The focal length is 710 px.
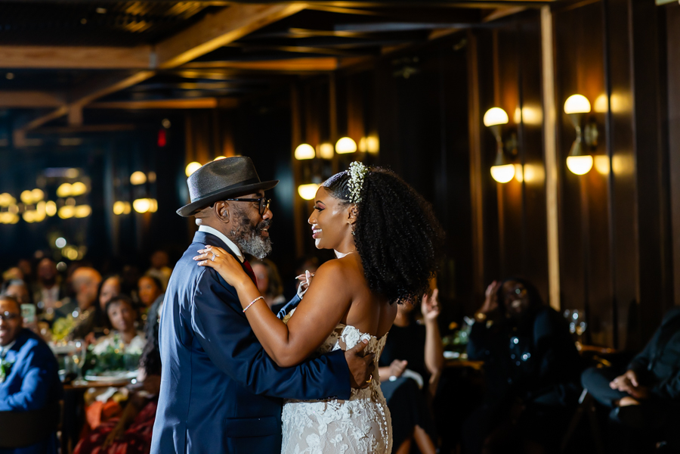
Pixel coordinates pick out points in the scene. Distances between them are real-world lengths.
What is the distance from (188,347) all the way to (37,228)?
1293cm

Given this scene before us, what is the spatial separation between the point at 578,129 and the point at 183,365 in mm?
4310

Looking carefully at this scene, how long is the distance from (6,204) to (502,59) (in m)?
10.6

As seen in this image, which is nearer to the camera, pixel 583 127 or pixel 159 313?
pixel 159 313

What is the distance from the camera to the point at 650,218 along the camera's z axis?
5.38 metres

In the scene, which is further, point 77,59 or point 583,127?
point 77,59

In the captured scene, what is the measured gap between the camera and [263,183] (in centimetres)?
262

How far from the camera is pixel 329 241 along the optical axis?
2.47m

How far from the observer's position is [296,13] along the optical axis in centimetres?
698

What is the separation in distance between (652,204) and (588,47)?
1.38m

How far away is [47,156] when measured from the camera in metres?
13.9

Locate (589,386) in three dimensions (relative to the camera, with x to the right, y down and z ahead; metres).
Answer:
(1.57, 1.00, 4.49)

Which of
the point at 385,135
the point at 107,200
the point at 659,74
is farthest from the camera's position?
the point at 107,200

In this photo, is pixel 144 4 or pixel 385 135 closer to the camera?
pixel 144 4

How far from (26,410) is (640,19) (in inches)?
193

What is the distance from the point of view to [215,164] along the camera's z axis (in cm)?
256

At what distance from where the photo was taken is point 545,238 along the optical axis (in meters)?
6.38

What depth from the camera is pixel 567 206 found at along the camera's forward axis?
6.09 m

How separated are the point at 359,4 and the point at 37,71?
558 centimetres

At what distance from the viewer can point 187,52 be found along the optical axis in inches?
310

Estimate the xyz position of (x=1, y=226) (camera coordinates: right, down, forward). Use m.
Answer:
(-6.55, -0.01, 13.76)

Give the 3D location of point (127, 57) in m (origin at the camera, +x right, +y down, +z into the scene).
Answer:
(-2.66, -2.11, 8.91)

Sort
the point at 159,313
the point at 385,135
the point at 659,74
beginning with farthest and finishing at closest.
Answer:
the point at 385,135 > the point at 659,74 > the point at 159,313
